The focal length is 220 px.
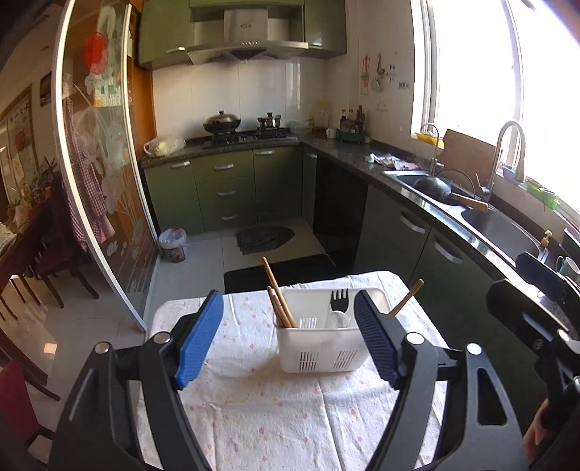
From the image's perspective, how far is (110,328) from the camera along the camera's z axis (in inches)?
41.81

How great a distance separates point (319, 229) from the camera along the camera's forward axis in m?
1.688

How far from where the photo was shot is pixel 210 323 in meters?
0.096

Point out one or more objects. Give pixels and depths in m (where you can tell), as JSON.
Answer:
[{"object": "glass sliding door", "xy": [102, 181]}, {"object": "white spoon", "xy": [335, 321]}, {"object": "white plastic utensil caddy", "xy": [319, 348], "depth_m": 0.261}, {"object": "black fork", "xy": [339, 301], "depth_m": 0.290}, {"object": "sink counter", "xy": [471, 214], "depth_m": 0.660}, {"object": "cloth-covered table", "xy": [272, 417], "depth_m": 0.259}]

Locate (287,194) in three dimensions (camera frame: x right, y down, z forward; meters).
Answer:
(-0.005, -0.376, 1.903)

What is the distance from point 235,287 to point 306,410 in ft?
4.104

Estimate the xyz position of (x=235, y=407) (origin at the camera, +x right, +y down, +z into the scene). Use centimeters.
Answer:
(-8.4, 26.6, 27.0)

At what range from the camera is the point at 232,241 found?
1.921 m

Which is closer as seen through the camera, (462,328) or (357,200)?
(462,328)

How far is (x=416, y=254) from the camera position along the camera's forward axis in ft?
2.411

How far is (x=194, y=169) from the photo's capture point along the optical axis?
1.536 m

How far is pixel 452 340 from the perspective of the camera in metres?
0.558

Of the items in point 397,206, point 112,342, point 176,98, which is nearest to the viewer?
point 397,206

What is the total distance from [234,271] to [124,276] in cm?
80.2

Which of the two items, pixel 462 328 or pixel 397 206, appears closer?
pixel 462 328

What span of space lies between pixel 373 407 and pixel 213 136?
6.354ft

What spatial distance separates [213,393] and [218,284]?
1253 mm

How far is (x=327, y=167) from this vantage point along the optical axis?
135.2cm
